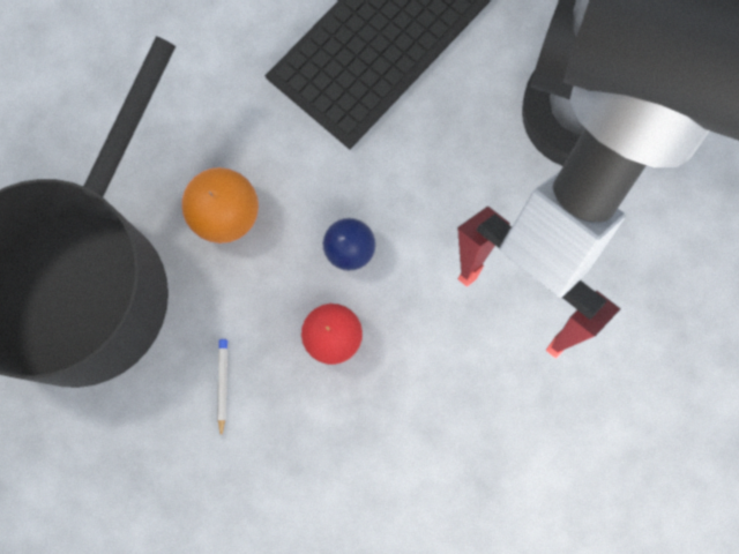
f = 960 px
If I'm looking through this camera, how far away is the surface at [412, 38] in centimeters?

about 108.5 centimetres

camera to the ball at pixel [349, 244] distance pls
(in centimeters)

about 99.6 centimetres

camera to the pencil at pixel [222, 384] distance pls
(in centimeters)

about 102.3 centimetres

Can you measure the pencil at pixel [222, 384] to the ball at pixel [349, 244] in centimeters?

about 20.2 centimetres

